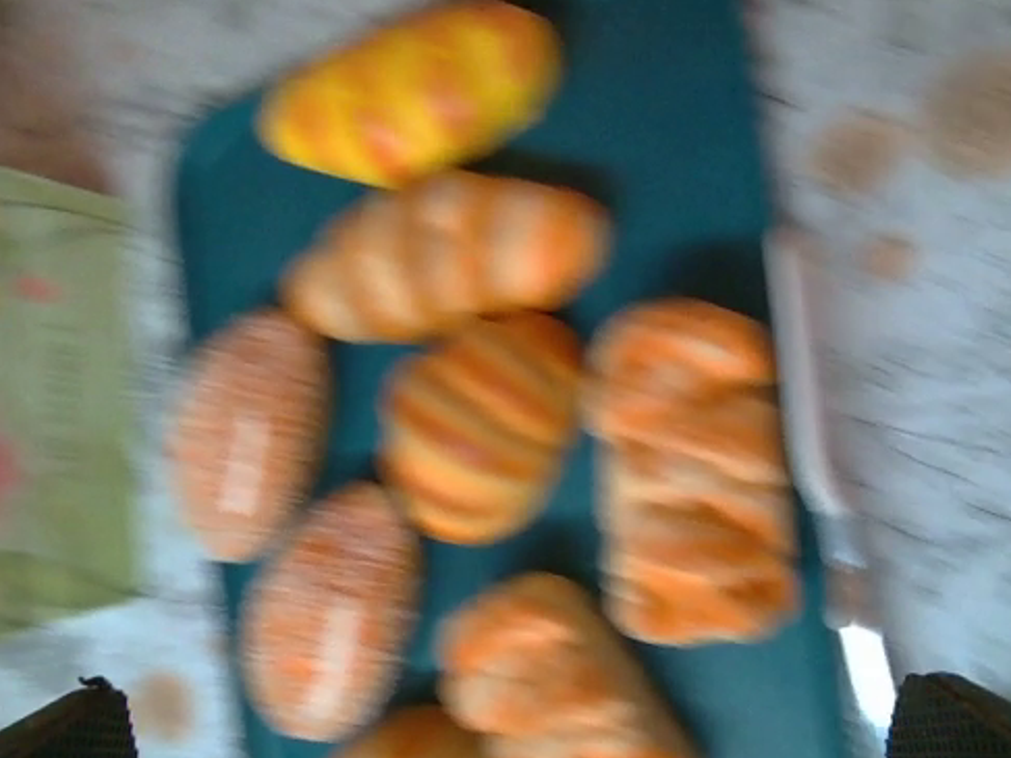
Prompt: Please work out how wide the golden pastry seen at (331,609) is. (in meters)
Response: 0.064 meters

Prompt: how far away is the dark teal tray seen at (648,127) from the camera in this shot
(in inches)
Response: 11.6 inches

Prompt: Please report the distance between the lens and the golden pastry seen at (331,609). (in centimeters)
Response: 30.5 centimeters

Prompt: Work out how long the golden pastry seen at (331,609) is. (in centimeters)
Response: 10.6 centimeters

